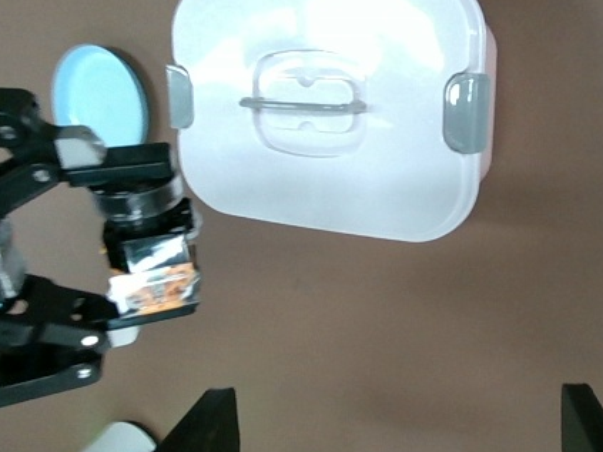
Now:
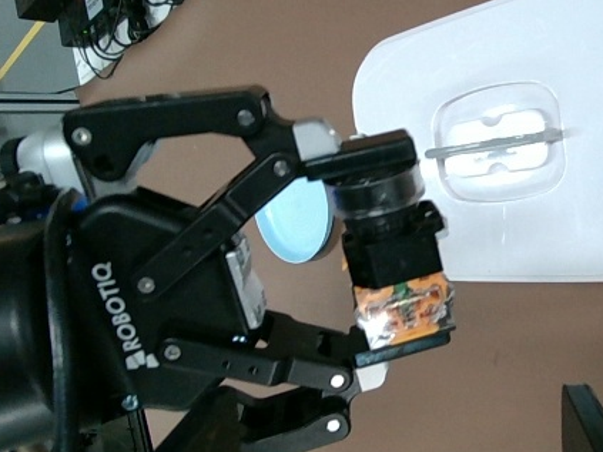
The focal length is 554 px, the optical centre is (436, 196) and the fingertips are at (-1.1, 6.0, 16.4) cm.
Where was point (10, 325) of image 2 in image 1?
out of view
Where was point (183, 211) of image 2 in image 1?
out of view
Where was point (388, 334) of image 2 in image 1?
[138, 307]
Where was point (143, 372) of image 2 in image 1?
out of view
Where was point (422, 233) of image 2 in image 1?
[176, 230]
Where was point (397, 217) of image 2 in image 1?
[152, 220]
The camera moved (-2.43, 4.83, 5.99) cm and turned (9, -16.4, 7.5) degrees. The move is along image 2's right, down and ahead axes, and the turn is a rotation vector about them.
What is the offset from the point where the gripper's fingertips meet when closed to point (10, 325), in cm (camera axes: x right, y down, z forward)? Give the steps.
Match in image 1: out of view, so can't triangulate
Estimated depth ≈ 15.2 cm
Right of the camera = (x − centre x) × depth / focal length = (10 − 436) × 15.2 / 554 = -11.7 cm
Down from the camera = (y − centre y) × depth / focal length = (325 − 196) × 15.2 / 554 = 3.5 cm
Offset = (right, down, depth) − fingertips = (-11.7, 3.5, 15.2) − (-1.1, 6.0, 16.4) = (-10.6, -2.5, -1.2) cm
Between the fingers? no
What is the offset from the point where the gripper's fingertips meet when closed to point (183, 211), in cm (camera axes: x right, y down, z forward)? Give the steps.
Match in image 1: out of view, so can't triangulate
Estimated depth ≈ 17.6 cm
Right of the camera = (x − centre x) × depth / focal length = (183 − 436) × 17.6 / 554 = -8.0 cm
Down from the camera = (y − centre y) × depth / focal length = (211 − 196) × 17.6 / 554 = 0.5 cm
Offset = (right, down, depth) − fingertips = (-8.0, 0.5, 17.6) − (-1.1, 6.0, 16.4) = (-6.9, -5.5, 1.2) cm
Between the fingers? no
